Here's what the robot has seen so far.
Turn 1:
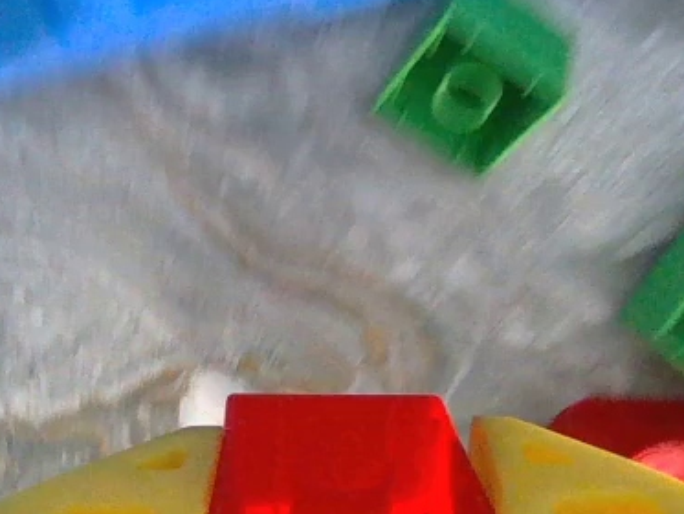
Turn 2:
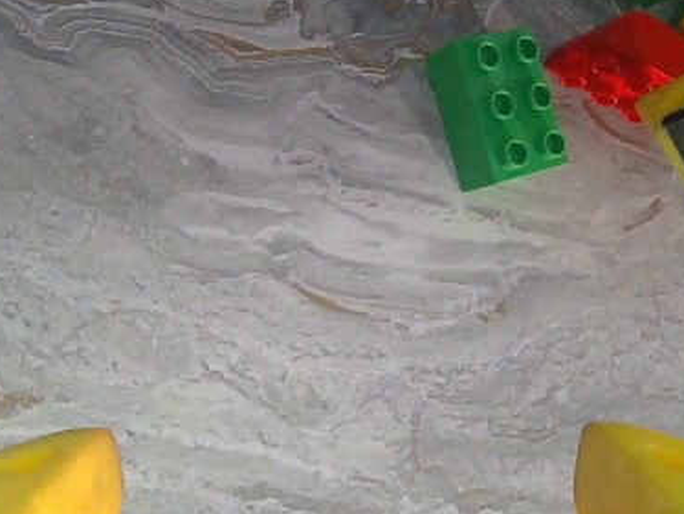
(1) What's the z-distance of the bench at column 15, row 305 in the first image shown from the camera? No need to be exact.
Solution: 17 centimeters
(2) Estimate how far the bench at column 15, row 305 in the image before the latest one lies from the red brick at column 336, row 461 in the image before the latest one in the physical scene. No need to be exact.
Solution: 12 centimeters
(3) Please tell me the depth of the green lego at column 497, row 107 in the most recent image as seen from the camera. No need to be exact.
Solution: 23 centimeters
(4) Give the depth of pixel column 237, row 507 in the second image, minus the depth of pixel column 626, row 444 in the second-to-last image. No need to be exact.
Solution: 4 centimeters
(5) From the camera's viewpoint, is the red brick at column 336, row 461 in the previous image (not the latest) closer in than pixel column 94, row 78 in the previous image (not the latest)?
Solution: Yes
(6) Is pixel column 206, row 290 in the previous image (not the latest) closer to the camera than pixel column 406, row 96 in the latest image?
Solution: Yes
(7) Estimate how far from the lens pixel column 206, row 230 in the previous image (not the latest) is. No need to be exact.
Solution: 17 centimeters
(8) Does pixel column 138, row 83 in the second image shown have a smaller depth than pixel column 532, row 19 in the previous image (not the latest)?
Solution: No
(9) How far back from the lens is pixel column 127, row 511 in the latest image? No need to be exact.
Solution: 19 centimeters
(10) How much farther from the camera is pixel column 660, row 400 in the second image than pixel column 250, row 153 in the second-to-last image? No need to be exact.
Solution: 10 centimeters
